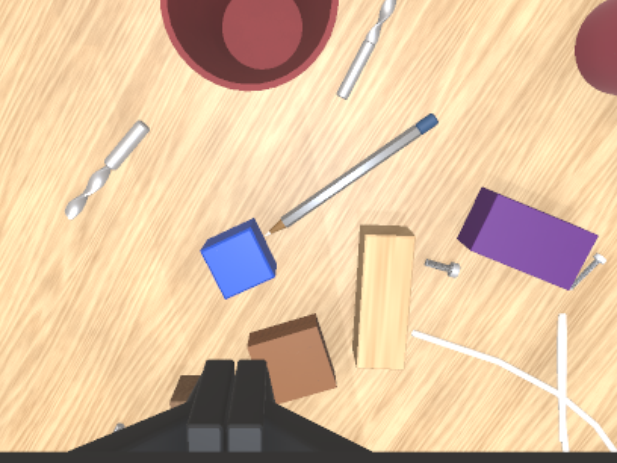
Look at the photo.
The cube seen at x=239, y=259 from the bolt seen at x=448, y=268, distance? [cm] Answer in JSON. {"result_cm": 13.4}
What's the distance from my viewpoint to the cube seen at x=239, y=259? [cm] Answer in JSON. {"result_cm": 35.9}
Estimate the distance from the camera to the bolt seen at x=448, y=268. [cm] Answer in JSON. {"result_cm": 39.1}
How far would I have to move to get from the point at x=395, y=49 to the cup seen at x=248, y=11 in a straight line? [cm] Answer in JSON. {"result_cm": 9.0}
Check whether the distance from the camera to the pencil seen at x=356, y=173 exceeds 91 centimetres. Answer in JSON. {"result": false}
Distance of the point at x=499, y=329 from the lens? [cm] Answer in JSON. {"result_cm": 40.8}
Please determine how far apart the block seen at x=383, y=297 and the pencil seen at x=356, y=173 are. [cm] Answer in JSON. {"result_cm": 7.7}
